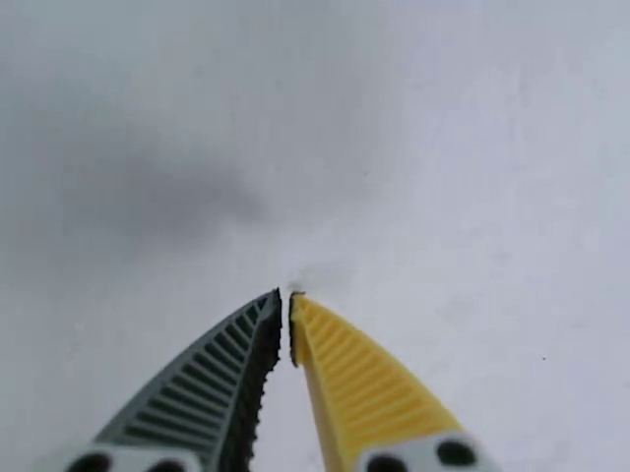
Camera-to-point x=314, y=446 range? Tell me briefly.
Answer: Roughly 0.165 metres from the viewpoint.
Point x=102, y=34 from point x=68, y=417, distance? Tell me briefly.
Answer: About 0.131 metres.
Length of the straight line joining point x=266, y=424 and point x=536, y=153? Tell me briefly.
Answer: Roughly 0.156 metres in a straight line.
Measure how much further back point x=536, y=153 is relative to point x=266, y=424. Tell me briefly.
Answer: By about 0.029 metres.
What's the z-distance of point x=68, y=417 from the camera? Tell me briefly.
Answer: Close to 0.149 metres.
Kindly provide the distance between point x=370, y=162 and point x=277, y=59. Tell me briefly.
Answer: Close to 0.053 metres.
Report the depth value at point x=102, y=34. Answer in a sentence.
Answer: The depth is 0.155 metres.
Tell me how far into the scene point x=370, y=162 sits, measured from the camera. Tell me briefly.
Answer: Somewhere near 0.174 metres.
